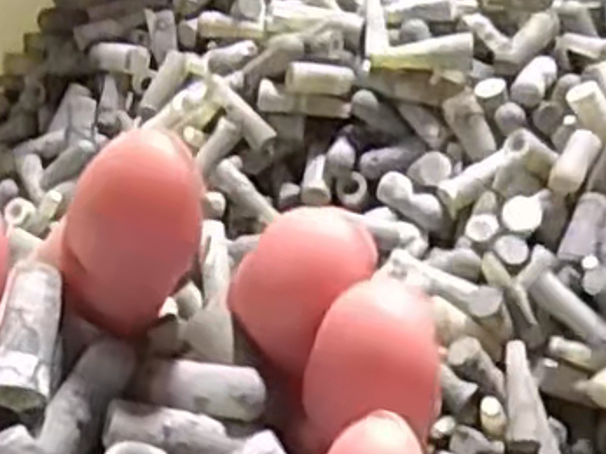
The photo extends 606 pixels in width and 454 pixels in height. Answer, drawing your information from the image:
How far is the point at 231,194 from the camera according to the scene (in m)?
0.230

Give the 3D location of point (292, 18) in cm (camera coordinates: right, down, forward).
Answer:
(-0.3, -4.7, 24.7)

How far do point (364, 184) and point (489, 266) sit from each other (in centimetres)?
3.9

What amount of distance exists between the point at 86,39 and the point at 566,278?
0.416 feet

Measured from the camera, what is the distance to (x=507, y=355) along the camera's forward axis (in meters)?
0.205

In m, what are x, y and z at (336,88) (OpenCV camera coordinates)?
(0.007, -0.030, 0.236)

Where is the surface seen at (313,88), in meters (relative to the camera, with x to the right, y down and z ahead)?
(0.002, -0.030, 0.234)

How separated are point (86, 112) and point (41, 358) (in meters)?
0.138

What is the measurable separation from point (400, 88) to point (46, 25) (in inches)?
3.89

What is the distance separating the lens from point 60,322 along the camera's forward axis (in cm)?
12.2

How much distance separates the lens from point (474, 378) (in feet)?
0.645

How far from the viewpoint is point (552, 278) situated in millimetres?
209

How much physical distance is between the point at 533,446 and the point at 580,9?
0.101 meters

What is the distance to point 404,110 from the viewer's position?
239mm

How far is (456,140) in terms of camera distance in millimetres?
232

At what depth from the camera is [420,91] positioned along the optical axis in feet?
0.777

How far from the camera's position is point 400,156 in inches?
9.24
